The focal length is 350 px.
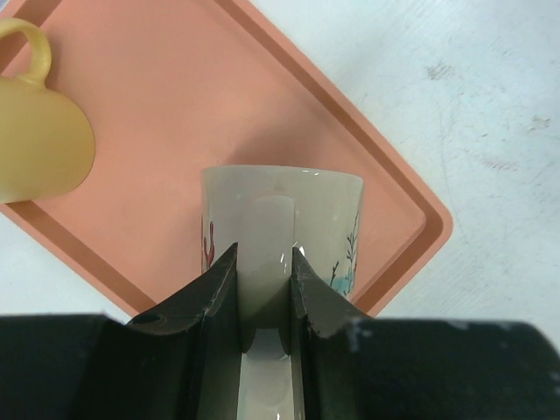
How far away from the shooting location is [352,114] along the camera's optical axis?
0.247 meters

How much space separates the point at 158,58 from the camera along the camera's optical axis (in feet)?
0.826

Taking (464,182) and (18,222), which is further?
(464,182)

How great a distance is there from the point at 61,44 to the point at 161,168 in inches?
4.43

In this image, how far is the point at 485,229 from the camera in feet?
0.970

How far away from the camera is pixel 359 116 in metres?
0.249

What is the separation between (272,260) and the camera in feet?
0.369

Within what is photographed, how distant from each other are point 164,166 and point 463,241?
0.258 metres

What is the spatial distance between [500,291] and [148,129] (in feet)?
1.083

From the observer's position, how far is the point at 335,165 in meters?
0.269

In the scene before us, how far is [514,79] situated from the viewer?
27.5 centimetres

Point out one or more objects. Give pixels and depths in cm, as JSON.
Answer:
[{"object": "pink tray", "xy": [175, 96], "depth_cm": 25.7}, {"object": "yellow cup", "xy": [39, 144], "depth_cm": 20.6}, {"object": "mug", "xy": [280, 210], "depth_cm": 11.4}]

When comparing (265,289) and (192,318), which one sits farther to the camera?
(265,289)

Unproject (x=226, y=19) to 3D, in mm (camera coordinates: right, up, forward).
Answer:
(-38, 142, 249)

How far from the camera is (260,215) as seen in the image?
11.4 centimetres

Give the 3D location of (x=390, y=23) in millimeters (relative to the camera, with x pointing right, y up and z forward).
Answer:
(88, 149, 265)

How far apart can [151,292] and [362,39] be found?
0.867ft
